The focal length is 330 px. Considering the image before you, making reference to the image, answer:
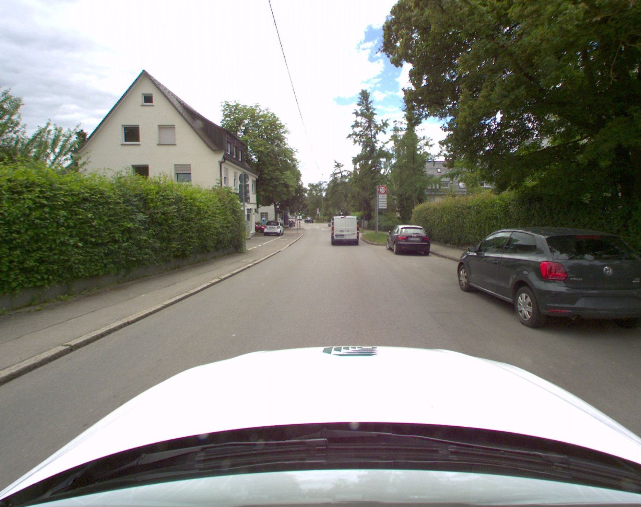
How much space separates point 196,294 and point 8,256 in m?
3.20

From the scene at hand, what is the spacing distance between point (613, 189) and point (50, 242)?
1244 cm

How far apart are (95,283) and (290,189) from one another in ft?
99.8

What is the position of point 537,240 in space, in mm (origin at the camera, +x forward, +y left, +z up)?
(4741, -3258, 189)

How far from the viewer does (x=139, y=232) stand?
9.15 m

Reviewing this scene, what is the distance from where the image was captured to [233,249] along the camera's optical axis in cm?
1683

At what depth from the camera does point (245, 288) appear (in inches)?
330

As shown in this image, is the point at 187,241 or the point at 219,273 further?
the point at 187,241

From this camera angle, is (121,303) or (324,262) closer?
(121,303)

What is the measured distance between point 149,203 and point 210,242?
12.8 ft

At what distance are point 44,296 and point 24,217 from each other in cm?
152

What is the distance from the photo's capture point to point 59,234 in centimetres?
669

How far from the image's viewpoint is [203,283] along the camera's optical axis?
895 cm

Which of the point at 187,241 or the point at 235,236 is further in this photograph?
the point at 235,236

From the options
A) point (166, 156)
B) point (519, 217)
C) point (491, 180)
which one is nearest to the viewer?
point (491, 180)

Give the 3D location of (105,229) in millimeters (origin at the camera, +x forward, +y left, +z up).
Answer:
(7927, 4818, 570)

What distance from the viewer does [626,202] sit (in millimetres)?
6874

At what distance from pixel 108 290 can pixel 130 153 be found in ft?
64.2

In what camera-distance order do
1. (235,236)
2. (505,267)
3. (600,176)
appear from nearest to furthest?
(505,267)
(600,176)
(235,236)

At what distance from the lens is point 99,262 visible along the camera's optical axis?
7.87m

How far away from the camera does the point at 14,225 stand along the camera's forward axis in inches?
232

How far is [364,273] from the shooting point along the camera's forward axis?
969 cm

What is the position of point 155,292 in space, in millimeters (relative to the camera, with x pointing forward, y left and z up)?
(7846, 3629, -815)
